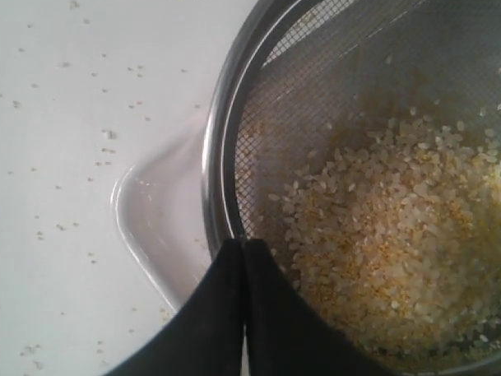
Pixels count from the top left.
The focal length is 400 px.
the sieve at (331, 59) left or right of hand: right
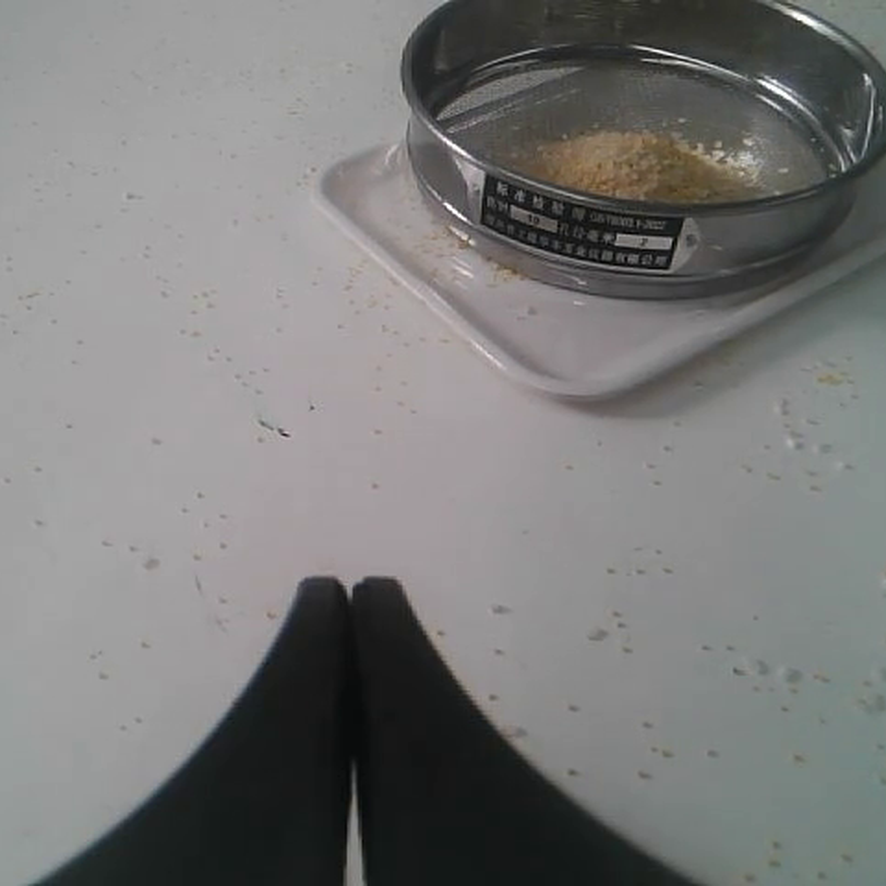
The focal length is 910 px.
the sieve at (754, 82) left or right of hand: right
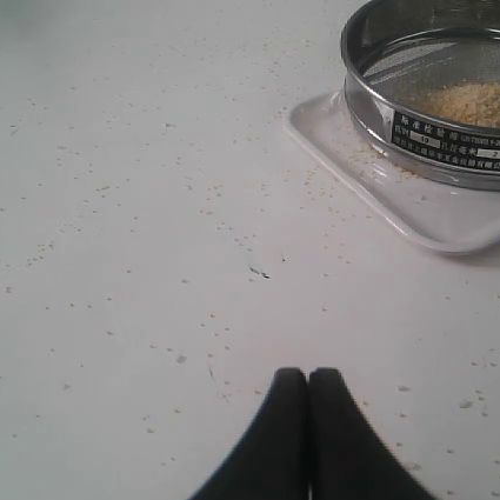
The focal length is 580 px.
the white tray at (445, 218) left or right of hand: right
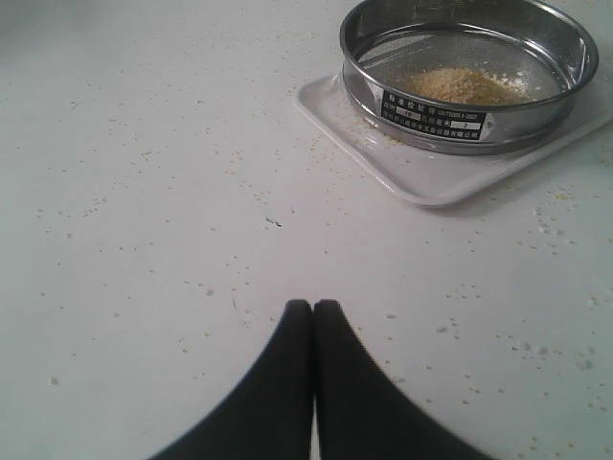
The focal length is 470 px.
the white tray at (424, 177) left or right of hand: right
